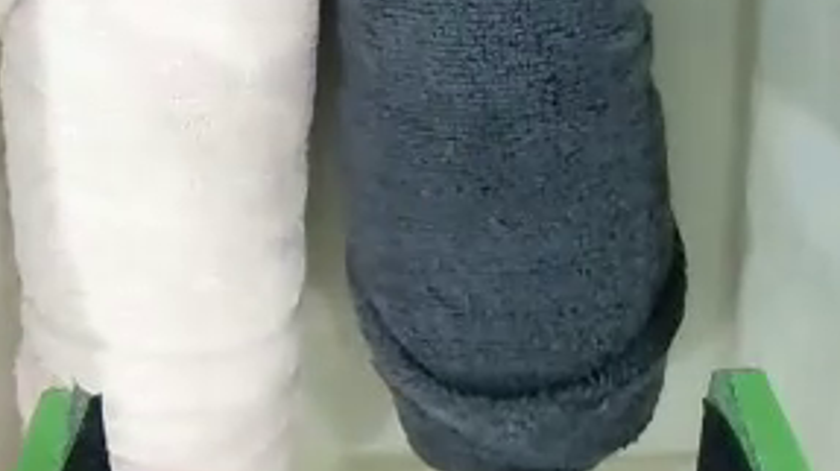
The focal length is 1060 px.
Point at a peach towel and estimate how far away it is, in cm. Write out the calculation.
Position in the image: (159, 153)
Opposite edges: (4, 168), (308, 168)
Span in the image = 308 - 4 = 304 px
Actual span ~ 7.3 cm
Distance from the camera = focal length * actual span / span in the image = 1060 * 7.3 / 304 = 25.5 cm
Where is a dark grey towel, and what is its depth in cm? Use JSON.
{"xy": [507, 62], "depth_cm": 21.0}
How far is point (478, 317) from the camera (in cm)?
22.9
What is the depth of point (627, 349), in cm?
23.7
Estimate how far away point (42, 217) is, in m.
0.24
